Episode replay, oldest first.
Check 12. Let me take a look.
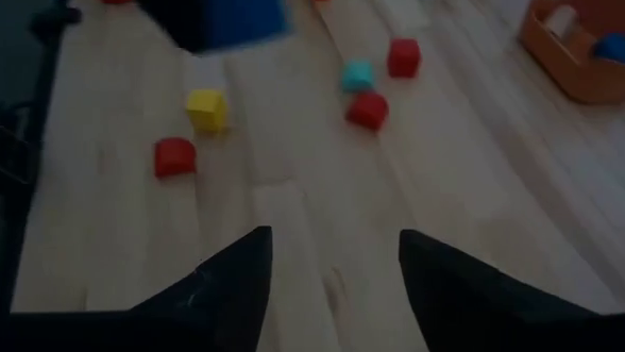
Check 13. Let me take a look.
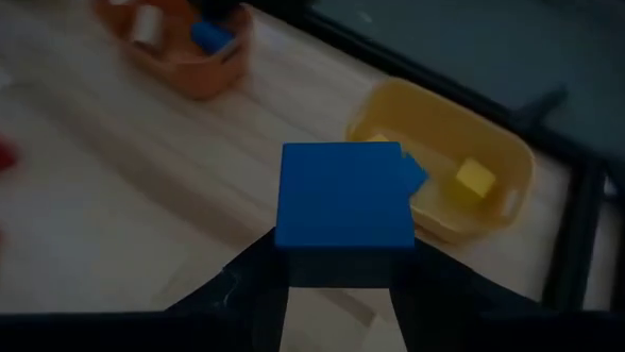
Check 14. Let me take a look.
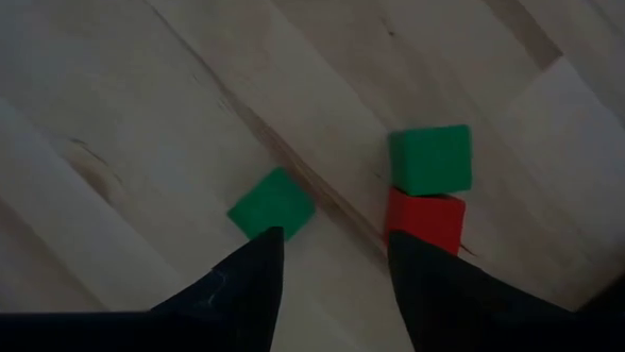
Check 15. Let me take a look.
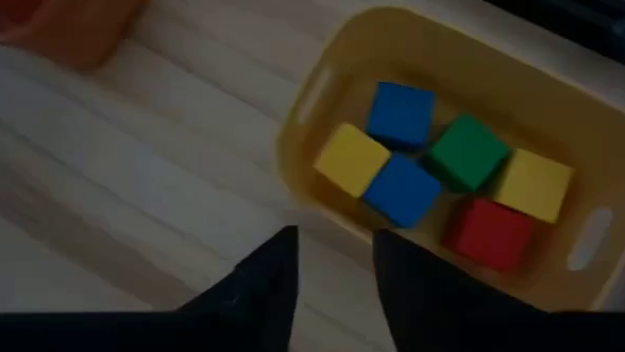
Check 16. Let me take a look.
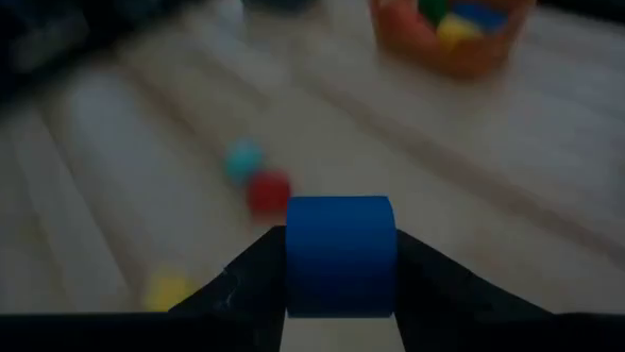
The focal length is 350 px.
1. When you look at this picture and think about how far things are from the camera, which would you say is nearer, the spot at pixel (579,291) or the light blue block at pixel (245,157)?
spot at pixel (579,291)
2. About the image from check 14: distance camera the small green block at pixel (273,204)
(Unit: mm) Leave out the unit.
172
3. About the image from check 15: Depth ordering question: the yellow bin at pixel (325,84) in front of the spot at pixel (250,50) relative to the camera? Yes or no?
Yes
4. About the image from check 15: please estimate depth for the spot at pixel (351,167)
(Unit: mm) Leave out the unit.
181
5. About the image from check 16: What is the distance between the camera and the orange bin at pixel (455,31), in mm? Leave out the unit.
364
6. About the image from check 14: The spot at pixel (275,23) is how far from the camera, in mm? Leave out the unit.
180
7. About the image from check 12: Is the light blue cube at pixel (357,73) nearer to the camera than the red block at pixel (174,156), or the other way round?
red block
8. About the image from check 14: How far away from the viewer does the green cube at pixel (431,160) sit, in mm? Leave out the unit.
157
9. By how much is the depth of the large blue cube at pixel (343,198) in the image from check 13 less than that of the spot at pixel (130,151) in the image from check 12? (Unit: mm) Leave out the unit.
257
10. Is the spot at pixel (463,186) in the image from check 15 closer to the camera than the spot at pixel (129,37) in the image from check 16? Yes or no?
Yes
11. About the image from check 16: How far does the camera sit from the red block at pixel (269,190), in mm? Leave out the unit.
292
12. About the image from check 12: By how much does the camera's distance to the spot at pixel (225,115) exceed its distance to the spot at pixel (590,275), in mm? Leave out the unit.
87
